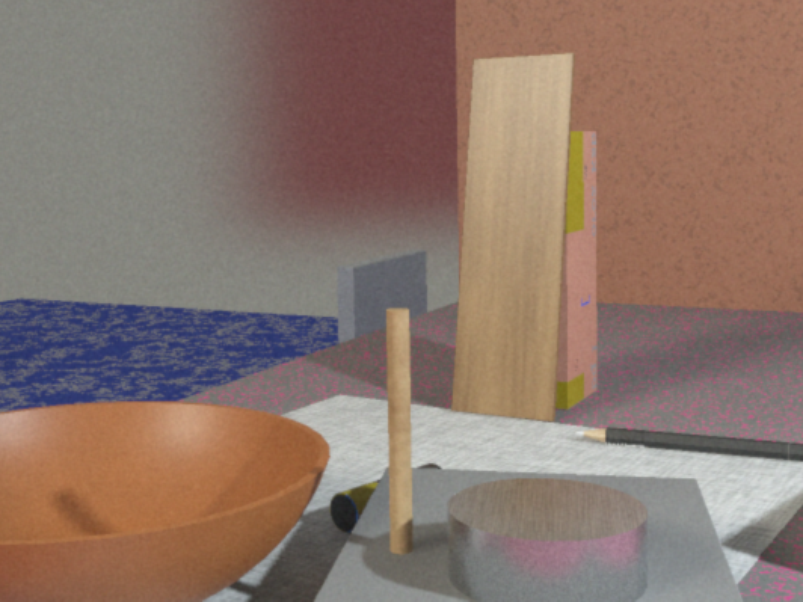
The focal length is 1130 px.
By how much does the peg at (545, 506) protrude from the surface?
1.8 cm
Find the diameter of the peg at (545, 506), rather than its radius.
5.1 cm
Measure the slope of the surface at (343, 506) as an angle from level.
89 degrees
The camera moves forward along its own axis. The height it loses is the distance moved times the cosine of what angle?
82 degrees
